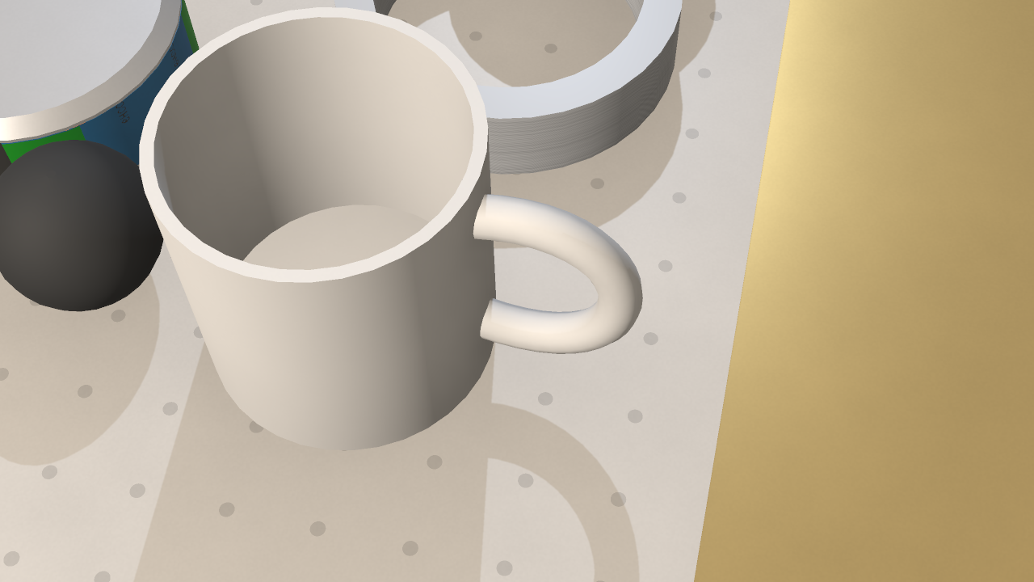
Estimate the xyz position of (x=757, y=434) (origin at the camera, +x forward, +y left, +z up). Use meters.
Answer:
(0.340, -0.059, -0.035)

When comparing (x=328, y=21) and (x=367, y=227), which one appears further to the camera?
(x=367, y=227)

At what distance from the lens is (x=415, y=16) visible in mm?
414

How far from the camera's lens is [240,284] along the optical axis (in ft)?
0.92

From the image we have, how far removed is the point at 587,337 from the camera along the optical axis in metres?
0.32

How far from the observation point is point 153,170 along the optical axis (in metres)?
0.29

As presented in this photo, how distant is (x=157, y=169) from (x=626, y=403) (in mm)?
127

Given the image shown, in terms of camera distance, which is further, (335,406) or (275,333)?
(335,406)

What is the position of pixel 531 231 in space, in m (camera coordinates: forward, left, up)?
(0.293, -0.003, 0.012)

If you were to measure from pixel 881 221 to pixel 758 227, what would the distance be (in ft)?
0.11

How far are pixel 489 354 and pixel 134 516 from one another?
3.70 inches

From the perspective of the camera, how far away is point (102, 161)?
338 millimetres

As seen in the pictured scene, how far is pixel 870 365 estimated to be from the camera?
1.149 feet

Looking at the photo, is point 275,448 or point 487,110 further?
point 487,110

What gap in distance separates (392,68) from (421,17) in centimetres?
9.7

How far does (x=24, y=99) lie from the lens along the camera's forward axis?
35.4 cm

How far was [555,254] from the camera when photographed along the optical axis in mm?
295
